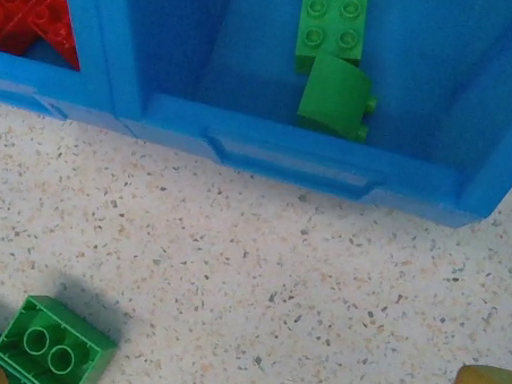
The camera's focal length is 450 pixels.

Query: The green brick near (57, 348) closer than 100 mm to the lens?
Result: no
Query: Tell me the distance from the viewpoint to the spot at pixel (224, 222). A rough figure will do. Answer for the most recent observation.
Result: 230 mm
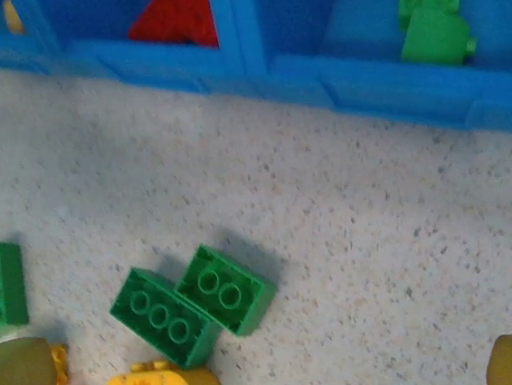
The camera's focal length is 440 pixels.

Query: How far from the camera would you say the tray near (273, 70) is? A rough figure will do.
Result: 224 mm
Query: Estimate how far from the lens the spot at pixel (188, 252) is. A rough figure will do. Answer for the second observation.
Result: 281 mm
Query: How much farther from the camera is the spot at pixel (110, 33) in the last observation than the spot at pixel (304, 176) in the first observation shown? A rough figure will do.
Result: 121 mm
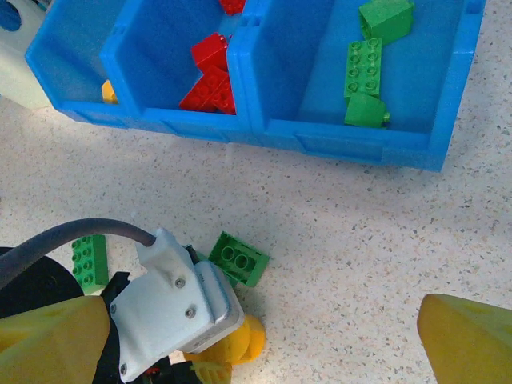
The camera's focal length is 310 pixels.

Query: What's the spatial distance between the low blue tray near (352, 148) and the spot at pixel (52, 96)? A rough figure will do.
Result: 381 mm
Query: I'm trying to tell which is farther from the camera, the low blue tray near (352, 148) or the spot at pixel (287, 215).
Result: the spot at pixel (287, 215)
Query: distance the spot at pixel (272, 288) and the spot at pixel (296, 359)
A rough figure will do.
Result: 60 mm
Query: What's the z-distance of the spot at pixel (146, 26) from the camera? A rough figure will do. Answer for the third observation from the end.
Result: 169 mm
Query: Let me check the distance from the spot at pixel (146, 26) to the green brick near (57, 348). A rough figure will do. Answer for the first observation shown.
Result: 150 mm
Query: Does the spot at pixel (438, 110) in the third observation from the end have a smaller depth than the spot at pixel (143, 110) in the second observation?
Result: yes
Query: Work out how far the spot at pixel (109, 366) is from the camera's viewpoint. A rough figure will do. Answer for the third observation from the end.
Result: 217 mm
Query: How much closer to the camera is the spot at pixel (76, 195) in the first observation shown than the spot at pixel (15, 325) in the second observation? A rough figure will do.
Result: 70 mm
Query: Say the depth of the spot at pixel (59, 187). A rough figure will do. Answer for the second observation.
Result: 342 mm
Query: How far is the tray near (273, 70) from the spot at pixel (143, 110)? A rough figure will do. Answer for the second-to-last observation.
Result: 139 mm
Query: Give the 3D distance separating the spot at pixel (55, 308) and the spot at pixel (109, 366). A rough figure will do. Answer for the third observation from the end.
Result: 41 mm
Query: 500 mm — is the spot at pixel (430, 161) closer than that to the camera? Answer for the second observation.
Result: yes
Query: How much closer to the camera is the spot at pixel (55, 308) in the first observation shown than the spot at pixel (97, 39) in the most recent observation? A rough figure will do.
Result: 222 mm
